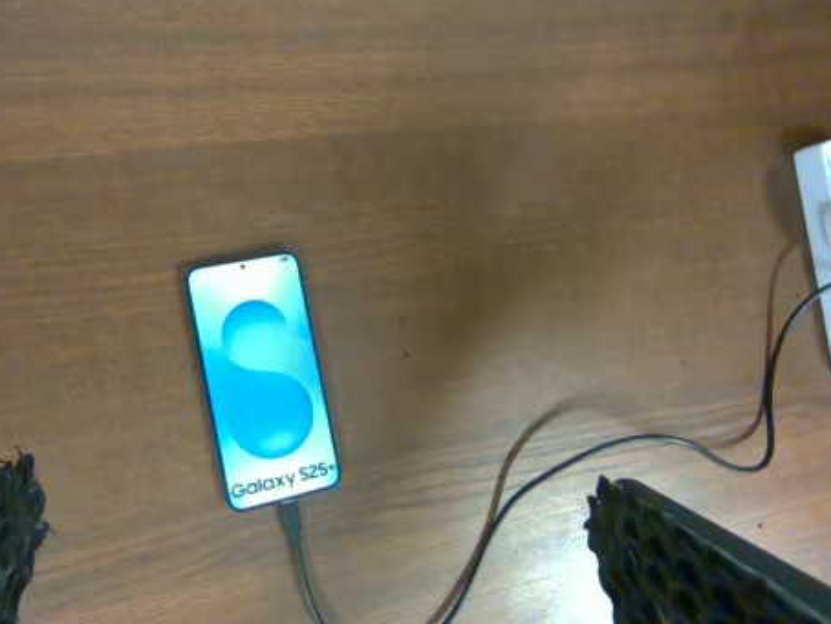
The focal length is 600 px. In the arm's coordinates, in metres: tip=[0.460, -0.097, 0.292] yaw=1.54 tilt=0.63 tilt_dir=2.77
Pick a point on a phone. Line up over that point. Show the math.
Phone: pixel (248, 301)
Where the gripper would land: (217, 408)
Gap right in the image ≈ 0.017 m
Gap up in the image ≈ 0.069 m
Image right, in the arm's axes = (cos(yaw), sin(yaw)) = (cos(1.54), sin(1.54)) = (0.031, 1.000)
Image up, in the arm's axes = (-sin(yaw), cos(yaw)) = (-1.000, 0.031)
Move = gap right · image right + gap up · image up = 0.017 · (0.031, 1.000) + 0.069 · (-1.000, 0.031) = (-0.068, 0.019) m
Goal = tip + move = (0.460, -0.097) + (-0.068, 0.019) = (0.392, -0.078) m
Distance to move = √((-0.068)² + 0.019²) = 0.071 m
Lined up before the move (within 0.02 m)? 0.071 ≥ 0.02, so no
